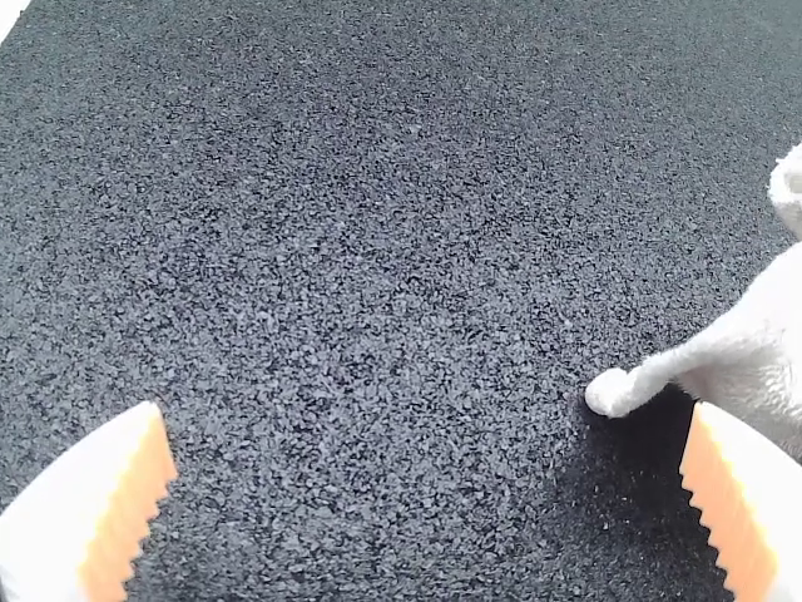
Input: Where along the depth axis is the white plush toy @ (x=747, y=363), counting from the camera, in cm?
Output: 13
